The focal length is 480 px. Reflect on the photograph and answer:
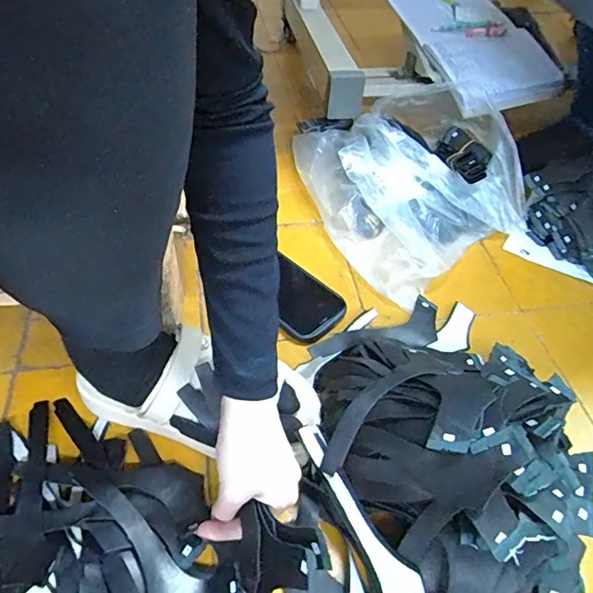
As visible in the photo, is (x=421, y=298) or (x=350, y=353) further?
(x=421, y=298)

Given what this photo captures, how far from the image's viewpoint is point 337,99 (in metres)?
0.71

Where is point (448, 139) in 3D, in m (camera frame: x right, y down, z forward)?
(0.235, -0.244, 0.745)

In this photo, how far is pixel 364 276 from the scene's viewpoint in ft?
2.05

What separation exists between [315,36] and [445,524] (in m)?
0.72

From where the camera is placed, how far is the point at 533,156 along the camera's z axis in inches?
29.42

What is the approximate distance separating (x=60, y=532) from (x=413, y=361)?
350 mm

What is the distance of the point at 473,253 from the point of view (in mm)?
648

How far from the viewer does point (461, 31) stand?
2.597ft

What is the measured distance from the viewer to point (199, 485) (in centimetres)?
44.6

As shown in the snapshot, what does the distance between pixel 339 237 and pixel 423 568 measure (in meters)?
0.41

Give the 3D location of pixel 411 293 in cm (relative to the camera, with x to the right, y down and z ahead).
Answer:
(14.5, -0.3, 60.7)

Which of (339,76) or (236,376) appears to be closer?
(236,376)

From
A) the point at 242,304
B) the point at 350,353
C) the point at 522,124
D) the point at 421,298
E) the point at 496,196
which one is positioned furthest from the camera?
the point at 522,124

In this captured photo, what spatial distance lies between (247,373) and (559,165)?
23.40 inches

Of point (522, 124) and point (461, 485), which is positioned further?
point (522, 124)

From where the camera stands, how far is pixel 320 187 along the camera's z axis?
0.69m

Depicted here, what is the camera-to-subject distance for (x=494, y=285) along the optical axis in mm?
622

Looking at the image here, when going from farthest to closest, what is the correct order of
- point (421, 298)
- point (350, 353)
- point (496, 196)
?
point (496, 196) > point (421, 298) > point (350, 353)

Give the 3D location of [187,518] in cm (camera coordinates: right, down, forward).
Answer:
(-9.6, 19.5, 42.1)

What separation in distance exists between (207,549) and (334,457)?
0.13 m

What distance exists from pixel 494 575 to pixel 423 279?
1.119ft

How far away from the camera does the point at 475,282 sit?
0.61 meters
